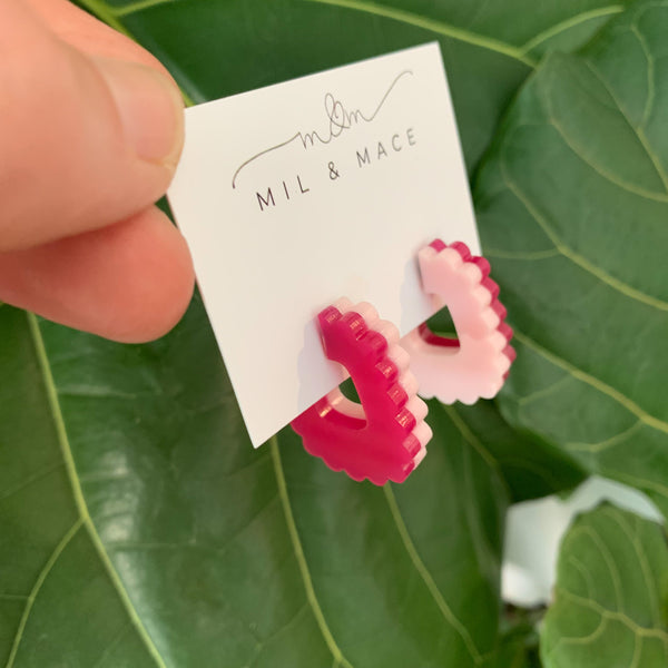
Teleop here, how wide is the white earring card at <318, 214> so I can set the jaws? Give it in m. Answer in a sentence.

In reality, the white earring card at <318, 214> is 0.047 m wide.

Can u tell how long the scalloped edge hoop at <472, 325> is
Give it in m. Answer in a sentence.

The span of the scalloped edge hoop at <472, 325> along its longest direction is 0.028 m.

